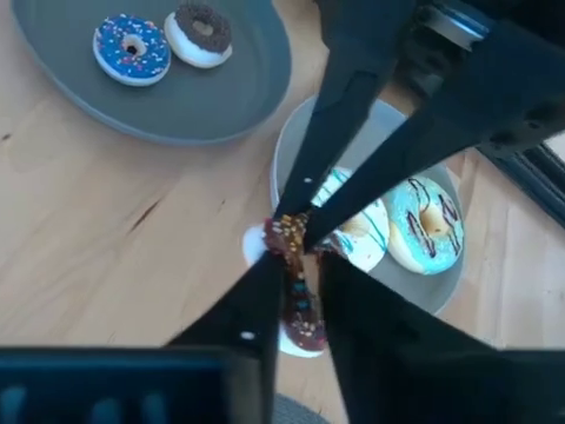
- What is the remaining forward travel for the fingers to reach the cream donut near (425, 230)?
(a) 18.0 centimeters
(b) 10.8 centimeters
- (a)
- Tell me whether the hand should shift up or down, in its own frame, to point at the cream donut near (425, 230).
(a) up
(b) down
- (b)
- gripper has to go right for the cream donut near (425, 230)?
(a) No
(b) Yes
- (b)
